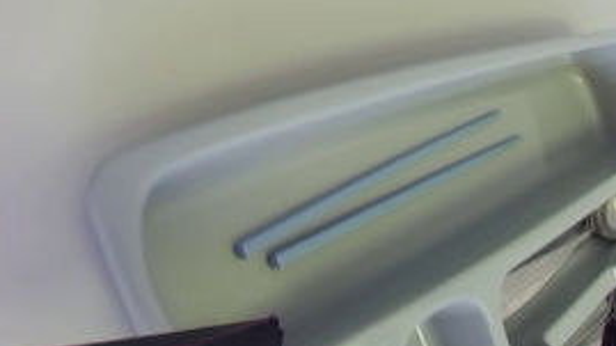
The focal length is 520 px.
<question>Does the camera see pixel <509, 92> from a shorter distance than pixel <449, 223>?</question>
<answer>no</answer>
<question>Does the camera see pixel <133, 136> from a shorter distance than pixel <555, 44>?</question>
<answer>yes</answer>
<question>how far away is pixel <509, 92> from pixel <198, 285>
No need to be exact. Spell it out.</question>
<answer>twenty-two centimetres</answer>
<question>Report the depth value at pixel <264, 305>. No need to be exact. Spell it out.</question>
<answer>twenty centimetres</answer>
<question>If I'm looking through this camera, how far away is pixel <195, 101>? No need to be exact. Spell it out.</question>
<answer>twenty centimetres</answer>
<question>How far away does pixel <198, 285> sit from the point where this was shot? No need to be exact. Spell it out.</question>
<answer>nineteen centimetres</answer>
